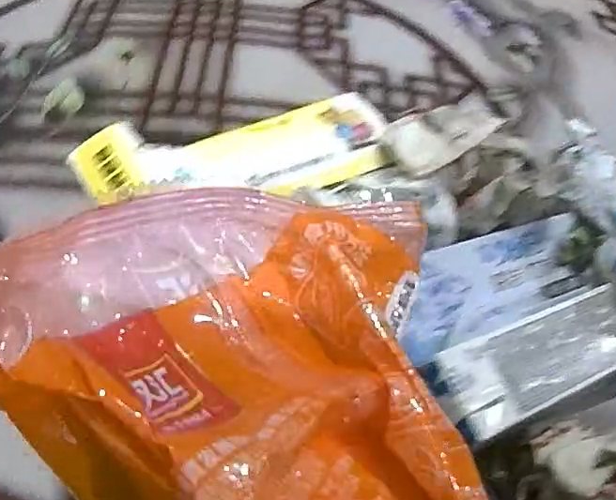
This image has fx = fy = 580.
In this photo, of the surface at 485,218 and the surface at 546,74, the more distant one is the surface at 546,74.
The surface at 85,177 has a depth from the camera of 24.0cm.
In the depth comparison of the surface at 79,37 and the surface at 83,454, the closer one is the surface at 83,454.
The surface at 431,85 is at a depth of 38.2cm.
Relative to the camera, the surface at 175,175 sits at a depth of 23.5cm.
